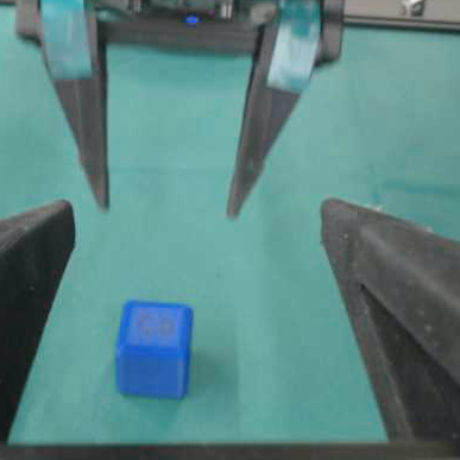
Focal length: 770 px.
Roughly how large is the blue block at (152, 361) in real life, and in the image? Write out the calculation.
Actual size ≈ 5.3 cm
Endpoints: (149, 396), (157, 304)
Size in pixels = √((157 − 149)² + (396 − 304)²) = 92 px
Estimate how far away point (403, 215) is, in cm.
56.5
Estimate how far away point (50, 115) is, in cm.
61.1
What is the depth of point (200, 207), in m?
0.551
